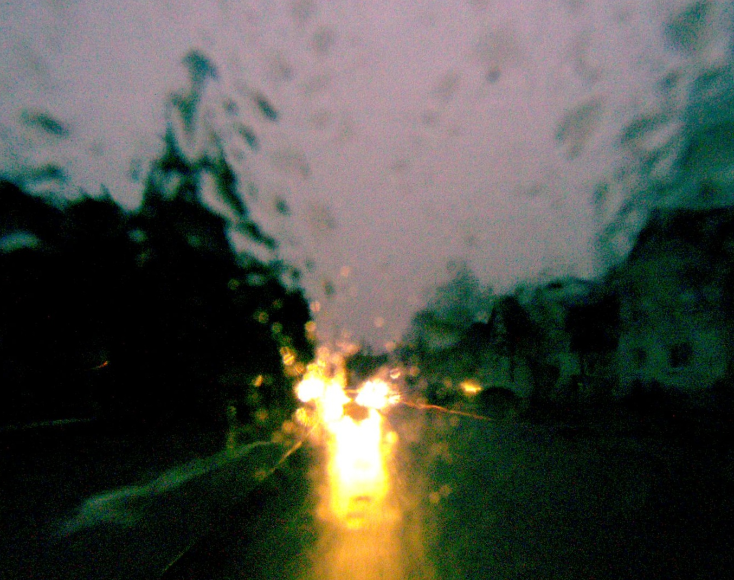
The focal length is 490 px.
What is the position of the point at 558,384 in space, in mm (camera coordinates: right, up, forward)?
(13613, -6596, 34453)

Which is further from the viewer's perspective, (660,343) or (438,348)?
(438,348)

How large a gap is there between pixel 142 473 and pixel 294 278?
14650 millimetres

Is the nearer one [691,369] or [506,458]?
[506,458]

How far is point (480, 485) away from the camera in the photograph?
786 centimetres

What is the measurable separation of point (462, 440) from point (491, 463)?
4.19 m

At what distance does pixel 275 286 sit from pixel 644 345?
19402mm

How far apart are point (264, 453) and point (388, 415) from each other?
54.8ft

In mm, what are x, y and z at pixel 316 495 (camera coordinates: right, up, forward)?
(-783, -3098, 7092)

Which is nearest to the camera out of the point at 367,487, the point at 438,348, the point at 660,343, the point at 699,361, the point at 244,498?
the point at 244,498

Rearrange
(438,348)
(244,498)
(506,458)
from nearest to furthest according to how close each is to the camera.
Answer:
(244,498)
(506,458)
(438,348)

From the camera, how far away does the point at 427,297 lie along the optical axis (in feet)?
146

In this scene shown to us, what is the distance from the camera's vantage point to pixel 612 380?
32.7m

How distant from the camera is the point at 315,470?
918 cm

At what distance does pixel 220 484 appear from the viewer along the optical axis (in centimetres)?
780

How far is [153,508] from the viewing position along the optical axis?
626cm

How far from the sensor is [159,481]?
783 cm

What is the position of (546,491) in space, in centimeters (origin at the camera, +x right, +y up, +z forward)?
(290, -321, 750)

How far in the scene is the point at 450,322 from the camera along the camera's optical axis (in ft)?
144

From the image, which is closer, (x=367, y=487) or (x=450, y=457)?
(x=367, y=487)

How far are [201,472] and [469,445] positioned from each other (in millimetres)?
7787

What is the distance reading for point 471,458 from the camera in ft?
35.8

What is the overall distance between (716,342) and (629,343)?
6964 millimetres
